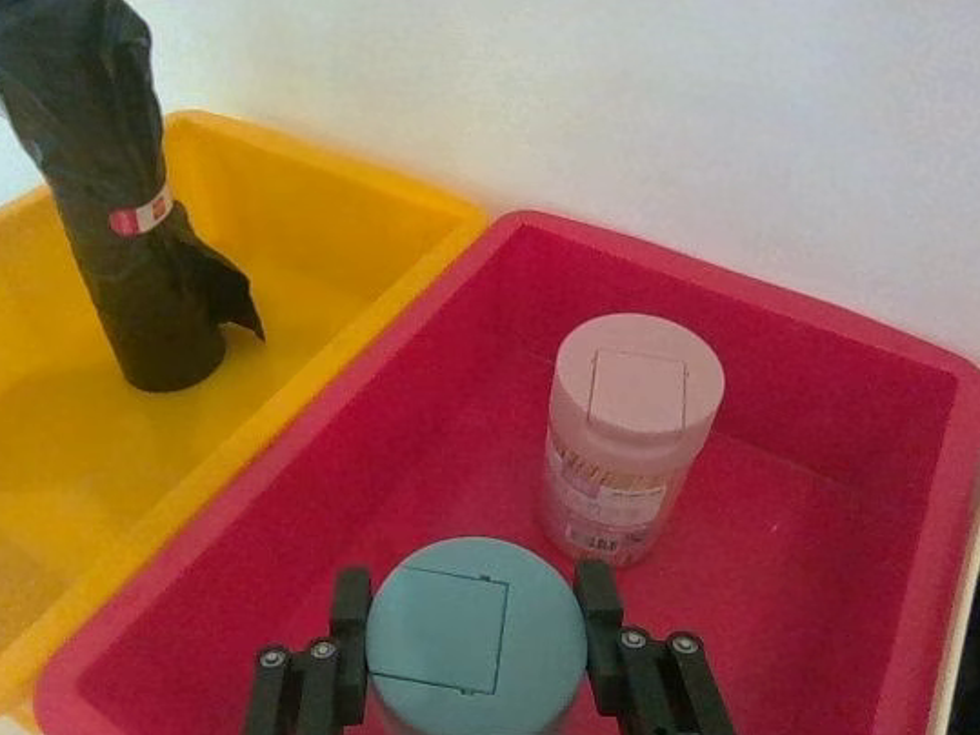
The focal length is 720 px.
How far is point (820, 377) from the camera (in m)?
0.26
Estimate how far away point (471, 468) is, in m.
0.29
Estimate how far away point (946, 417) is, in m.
0.22
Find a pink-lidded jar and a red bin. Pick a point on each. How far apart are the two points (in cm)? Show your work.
Pink-lidded jar: at (633, 424), depth ≈ 19.9 cm
Red bin: at (879, 544), depth ≈ 22.1 cm
Gap across the image ≈ 9.1 cm
Depth gap = 22.1 − 19.9 = 2.2 cm
Straight-line distance = √(gap across the image² + depth gap²) = √(9.1² + 2.2²) = 9.4 cm
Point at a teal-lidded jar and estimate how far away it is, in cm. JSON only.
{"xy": [460, 624], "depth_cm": 16.0}
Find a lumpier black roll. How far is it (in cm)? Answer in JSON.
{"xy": [115, 199], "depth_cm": 24.1}
